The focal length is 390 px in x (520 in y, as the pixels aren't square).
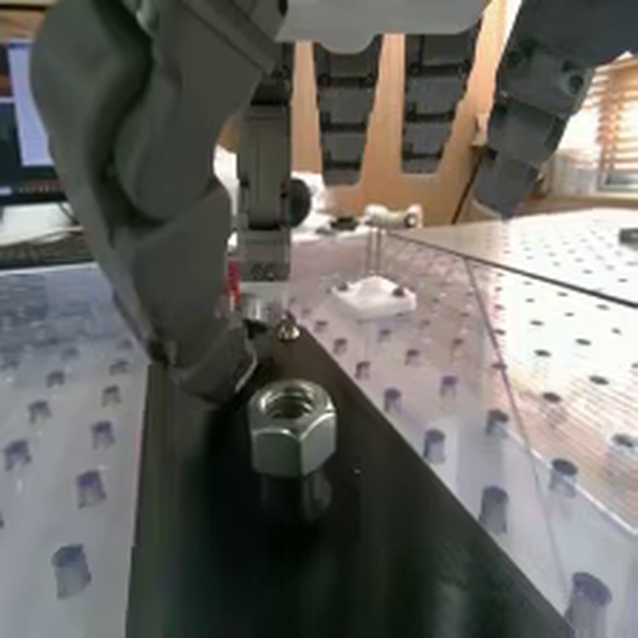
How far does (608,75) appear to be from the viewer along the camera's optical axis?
2.401 metres

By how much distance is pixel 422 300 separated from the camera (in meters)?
0.236

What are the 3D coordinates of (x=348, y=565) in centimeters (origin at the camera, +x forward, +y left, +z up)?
(7.2, -0.5, -3.5)

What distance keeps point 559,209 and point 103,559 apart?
3014 mm

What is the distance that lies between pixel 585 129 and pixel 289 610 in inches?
123.75

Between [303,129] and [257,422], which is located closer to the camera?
[257,422]

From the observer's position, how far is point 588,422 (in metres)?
0.123

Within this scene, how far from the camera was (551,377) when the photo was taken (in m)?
0.149

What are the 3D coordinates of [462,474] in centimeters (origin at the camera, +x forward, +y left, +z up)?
(10.6, -3.8, -3.2)

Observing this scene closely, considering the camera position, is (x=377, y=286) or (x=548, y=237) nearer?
(x=377, y=286)

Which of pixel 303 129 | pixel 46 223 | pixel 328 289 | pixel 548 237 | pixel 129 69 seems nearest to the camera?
pixel 129 69

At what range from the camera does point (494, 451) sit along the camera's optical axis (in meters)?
0.113

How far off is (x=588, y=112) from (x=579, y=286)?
9.610 feet

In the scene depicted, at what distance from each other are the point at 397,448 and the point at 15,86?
110.9 centimetres

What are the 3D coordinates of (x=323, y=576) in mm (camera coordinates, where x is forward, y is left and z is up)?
(70, 0, -35)

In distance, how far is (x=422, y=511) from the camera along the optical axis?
8.3 cm

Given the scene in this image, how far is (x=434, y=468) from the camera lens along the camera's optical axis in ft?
0.356

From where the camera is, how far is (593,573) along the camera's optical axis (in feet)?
0.259

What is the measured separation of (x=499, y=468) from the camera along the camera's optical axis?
0.352 feet

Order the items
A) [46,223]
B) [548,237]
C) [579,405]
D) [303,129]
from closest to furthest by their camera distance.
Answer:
[579,405], [548,237], [46,223], [303,129]

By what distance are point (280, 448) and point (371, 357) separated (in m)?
0.098

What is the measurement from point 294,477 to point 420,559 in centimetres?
2.7

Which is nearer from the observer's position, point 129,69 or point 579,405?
point 129,69
